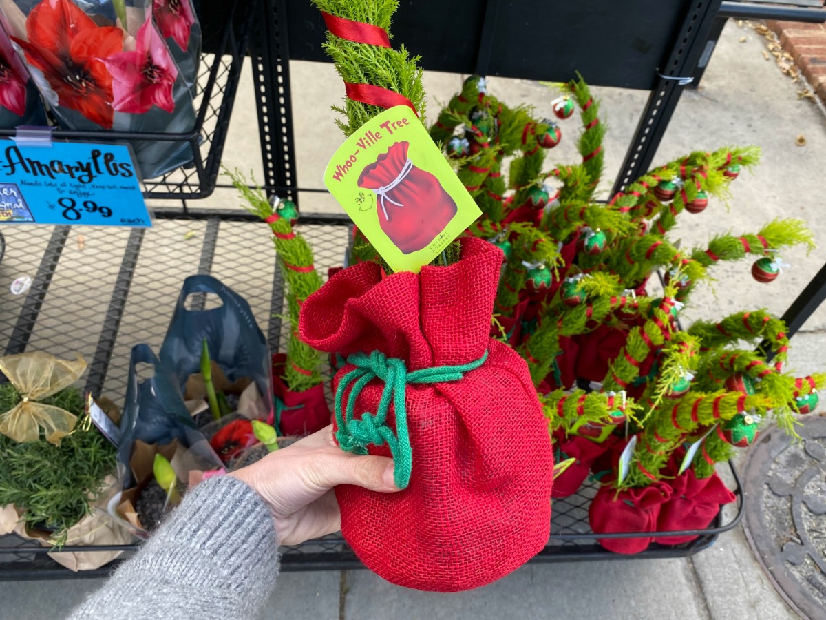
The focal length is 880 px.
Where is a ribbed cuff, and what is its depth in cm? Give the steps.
Position in the image: (221, 533)
Edges: (172, 515), (276, 553)
Apparent size = √((276 − 172)² + (553 − 515)²) = 111 px
Actual size ≈ 7.7 cm
Distance from the camera = focal length × actual size / apparent size = 880 × 7.7 / 111 = 61.0 cm
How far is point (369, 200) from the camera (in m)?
0.51
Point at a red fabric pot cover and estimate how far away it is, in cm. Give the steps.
Position in the image: (445, 426)
Edges: (410, 274), (475, 587)
Apparent size = √((475 − 410)² + (587 − 274)²) = 320 px
Actual size ≈ 19.8 cm
Distance from the camera = focal length × actual size / apparent size = 880 × 19.8 / 320 = 54.5 cm
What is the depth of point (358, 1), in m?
0.50
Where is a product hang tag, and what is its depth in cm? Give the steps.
Position in the image: (400, 190)
Edges: (362, 127), (439, 253)
Apparent size = √((439 − 362)² + (253 − 127)²) = 148 px
Actual size ≈ 8.6 cm
Distance from the camera = focal length × actual size / apparent size = 880 × 8.6 / 148 = 51.1 cm
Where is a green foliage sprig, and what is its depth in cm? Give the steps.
Position in the image: (293, 281)
Edges: (237, 170), (313, 385)
Apparent size = √((313 − 237)² + (385 − 170)²) = 228 px
Actual size ≈ 20.0 cm
Distance from the camera = focal length × actual size / apparent size = 880 × 20.0 / 228 = 77.2 cm
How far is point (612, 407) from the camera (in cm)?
72.1
